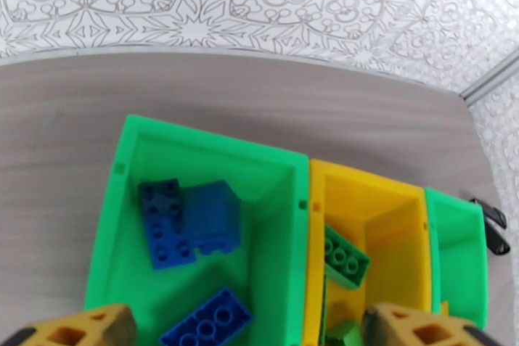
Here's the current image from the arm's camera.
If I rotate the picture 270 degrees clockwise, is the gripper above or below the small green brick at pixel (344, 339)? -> below
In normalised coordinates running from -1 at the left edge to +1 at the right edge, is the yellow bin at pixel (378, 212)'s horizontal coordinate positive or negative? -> positive
